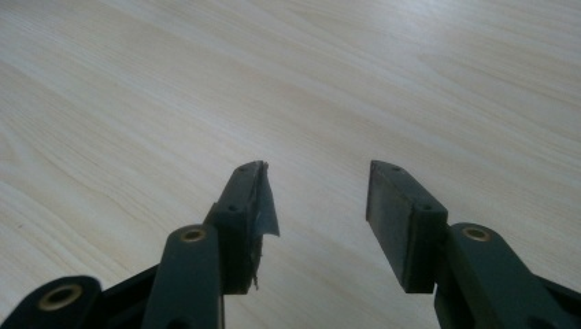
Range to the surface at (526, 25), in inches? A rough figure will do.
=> Approximately 9 inches.
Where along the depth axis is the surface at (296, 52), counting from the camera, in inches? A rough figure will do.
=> Estimated at 8 inches.
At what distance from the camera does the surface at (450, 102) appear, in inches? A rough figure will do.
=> 8 inches from the camera.
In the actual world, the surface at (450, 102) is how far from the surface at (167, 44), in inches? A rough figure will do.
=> Looks like 8 inches.
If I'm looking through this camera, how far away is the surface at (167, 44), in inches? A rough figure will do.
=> Roughly 9 inches from the viewpoint.
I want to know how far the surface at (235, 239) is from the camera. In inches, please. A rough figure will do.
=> I'd say 3 inches.
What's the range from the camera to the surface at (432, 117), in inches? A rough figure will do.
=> I'd estimate 7 inches.
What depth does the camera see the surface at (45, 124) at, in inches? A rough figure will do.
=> About 8 inches from the camera.
